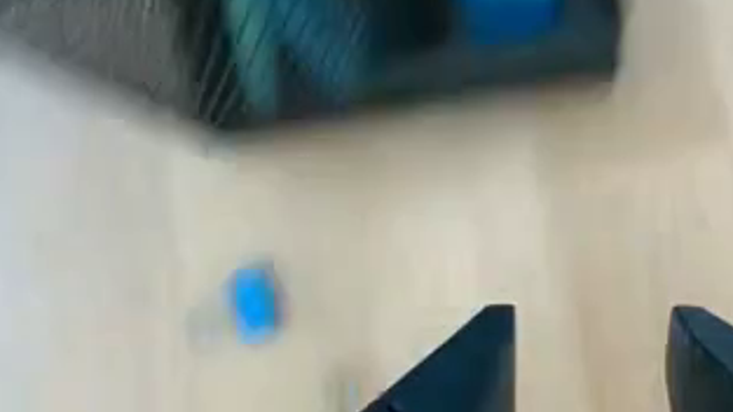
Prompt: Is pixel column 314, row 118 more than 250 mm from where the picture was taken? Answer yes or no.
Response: No

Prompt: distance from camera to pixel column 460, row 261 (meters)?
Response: About 0.182 m

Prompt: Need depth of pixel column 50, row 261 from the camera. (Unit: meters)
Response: About 0.213 m

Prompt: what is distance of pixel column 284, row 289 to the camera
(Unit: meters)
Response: About 0.194 m

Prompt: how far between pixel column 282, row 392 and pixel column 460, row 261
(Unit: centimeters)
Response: About 5.4 cm

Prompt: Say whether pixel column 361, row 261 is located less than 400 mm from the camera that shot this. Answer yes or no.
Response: Yes

